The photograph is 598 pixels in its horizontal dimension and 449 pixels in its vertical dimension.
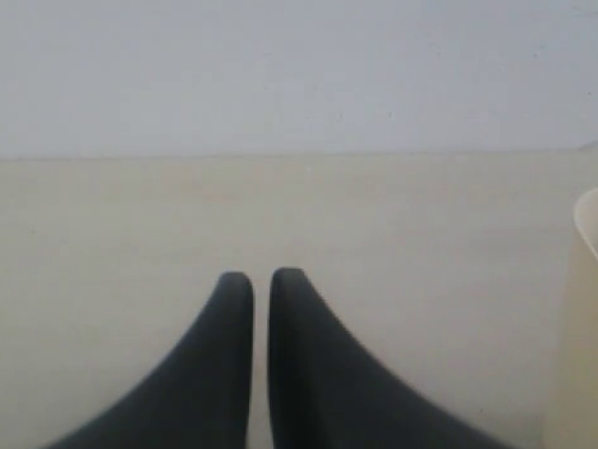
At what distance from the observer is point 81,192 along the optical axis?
0.613 m

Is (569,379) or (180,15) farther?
(180,15)

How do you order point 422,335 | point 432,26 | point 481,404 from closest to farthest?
1. point 481,404
2. point 422,335
3. point 432,26

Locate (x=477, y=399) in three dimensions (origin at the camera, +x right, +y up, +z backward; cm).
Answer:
(10.5, -10.3, -39.2)

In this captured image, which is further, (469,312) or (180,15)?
(180,15)

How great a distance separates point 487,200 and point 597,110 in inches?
7.29

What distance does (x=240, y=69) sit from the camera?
2.098 ft

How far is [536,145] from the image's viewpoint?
710 millimetres

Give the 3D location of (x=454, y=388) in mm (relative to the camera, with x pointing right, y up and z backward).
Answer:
(94, -99, -400)

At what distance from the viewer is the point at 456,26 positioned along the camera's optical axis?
628 mm

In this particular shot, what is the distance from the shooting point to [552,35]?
0.640 metres

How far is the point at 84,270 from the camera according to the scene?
0.500 metres

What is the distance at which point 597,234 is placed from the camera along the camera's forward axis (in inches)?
12.56

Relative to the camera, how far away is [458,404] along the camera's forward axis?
388 mm

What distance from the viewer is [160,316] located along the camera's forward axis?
0.448 m

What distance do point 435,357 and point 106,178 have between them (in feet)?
1.262

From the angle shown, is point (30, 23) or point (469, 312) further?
point (30, 23)

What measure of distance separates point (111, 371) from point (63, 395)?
0.032 m

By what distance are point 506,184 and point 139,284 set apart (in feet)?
1.227

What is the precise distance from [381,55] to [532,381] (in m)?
0.361

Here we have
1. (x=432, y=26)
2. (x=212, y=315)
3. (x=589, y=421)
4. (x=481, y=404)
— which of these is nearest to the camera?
(x=212, y=315)

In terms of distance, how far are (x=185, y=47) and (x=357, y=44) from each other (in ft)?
0.572

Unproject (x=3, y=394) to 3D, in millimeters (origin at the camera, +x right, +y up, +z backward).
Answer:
(-183, -105, -390)
